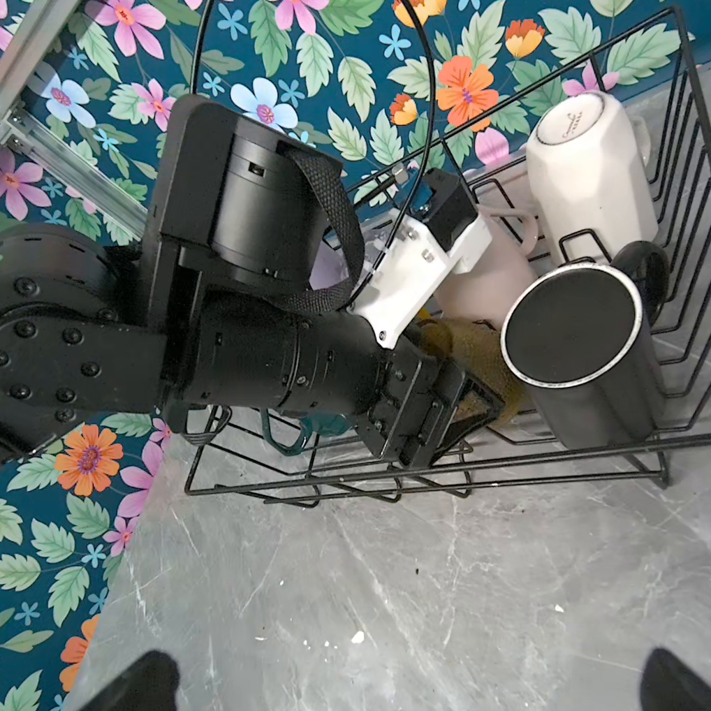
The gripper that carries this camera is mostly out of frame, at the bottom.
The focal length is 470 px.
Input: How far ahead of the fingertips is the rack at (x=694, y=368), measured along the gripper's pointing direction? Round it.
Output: 0.25 metres.
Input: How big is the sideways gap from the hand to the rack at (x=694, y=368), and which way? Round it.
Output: I'd say 0.21 metres right.
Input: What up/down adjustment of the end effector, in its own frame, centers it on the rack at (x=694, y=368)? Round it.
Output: You'd move 0.04 metres down.
